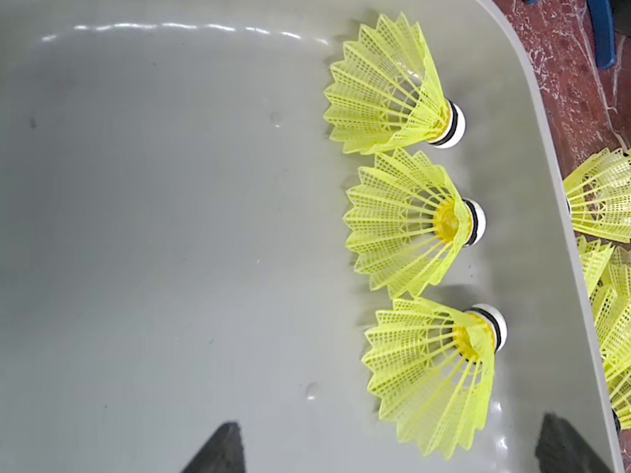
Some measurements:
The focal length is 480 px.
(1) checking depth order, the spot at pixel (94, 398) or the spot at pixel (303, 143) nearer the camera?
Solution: spot at pixel (94, 398)
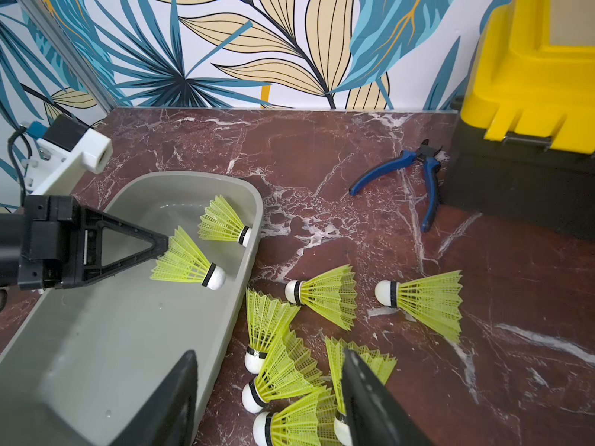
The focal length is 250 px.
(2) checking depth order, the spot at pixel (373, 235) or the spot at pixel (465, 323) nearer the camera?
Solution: spot at pixel (465, 323)
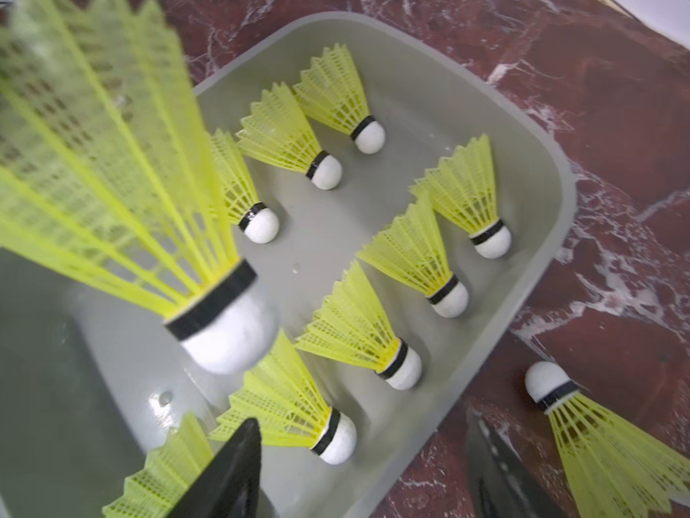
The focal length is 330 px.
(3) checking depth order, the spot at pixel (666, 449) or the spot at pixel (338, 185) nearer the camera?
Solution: spot at pixel (666, 449)
